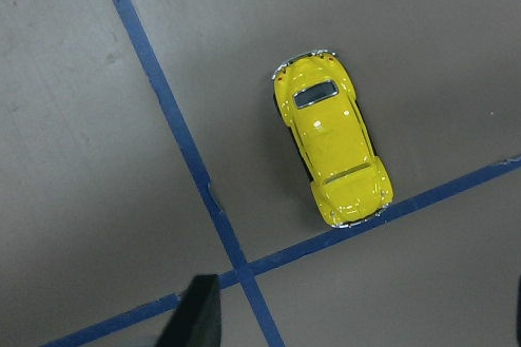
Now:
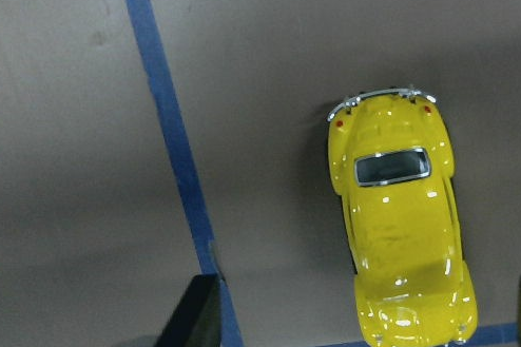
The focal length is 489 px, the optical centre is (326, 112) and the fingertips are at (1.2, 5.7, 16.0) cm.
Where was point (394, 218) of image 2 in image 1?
[322, 121]
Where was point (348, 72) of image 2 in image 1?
[278, 49]
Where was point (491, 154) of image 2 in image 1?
[378, 84]
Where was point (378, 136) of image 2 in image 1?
[303, 79]
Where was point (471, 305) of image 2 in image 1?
[387, 183]
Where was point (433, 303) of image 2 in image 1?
[361, 178]
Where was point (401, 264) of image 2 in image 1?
[333, 149]
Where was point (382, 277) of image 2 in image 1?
[323, 162]
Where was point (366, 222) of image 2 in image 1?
[306, 127]
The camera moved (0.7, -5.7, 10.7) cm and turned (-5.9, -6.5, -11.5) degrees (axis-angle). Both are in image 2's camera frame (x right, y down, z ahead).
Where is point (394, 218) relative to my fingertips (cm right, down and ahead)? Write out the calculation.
In image 1: (322, 121)
Lens distortion: small
Without the rotation = (322, 121) rotated by (5.9, 6.5, 11.5) degrees = (381, 75)
Shift in y = 75 - 218 = -143 px
Pixels from centre = 75 - 112 = -37 px
Depth = (focal length * move down - pixels from centre * move ahead) / shift = (489 * (-5.7) - (-37) * 10.7) / (-143) = (-2787.3 - (-395.9)) / (-143) = -2391.4 / (-143) = 16.7 cm
Right of the camera = (x - centre x) * depth / focal length = (394 - 326) * 16.7 / 489 = 2.3 cm
Down from the camera = (y - centre y) * depth / focal length = (218 - 112) * 16.7 / 489 = 3.6 cm
From the fingertips = (right, down, depth) - fingertips = (2.3, 3.6, 16.7) - (1.2, 5.7, 16.0) = (1.1, -2.1, 0.7) cm
Between the fingers? no
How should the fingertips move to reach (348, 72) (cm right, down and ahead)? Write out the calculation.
In image 1: (278, 49)
Lens distortion: small
Without the rotation = (278, 49) rotated by (5.9, 6.5, 11.5) degrees = (352, -5)
Shift in y = -5 - 72 = -77 px
Pixels from centre = -5 - 112 = -117 px
Depth = (focal length * move down - pixels from centre * move ahead) / shift = (489 * (-5.7) - (-117) * 10.7) / (-77) = (-2787.3 - (-1251.9)) / (-77) = -1535.4 / (-77) = 19.9 cm
Right of the camera = (x - centre x) * depth / focal length = (348 - 326) * 19.9 / 489 = 0.9 cm
Down from the camera = (y - centre y) * depth / focal length = (72 - 112) * 19.9 / 489 = -1.6 cm
From the fingertips = (right, down, depth) - fingertips = (0.9, -1.6, 19.9) - (1.2, 5.7, 16.0) = (-0.3, -7.3, 3.9) cm
Between the fingers? no
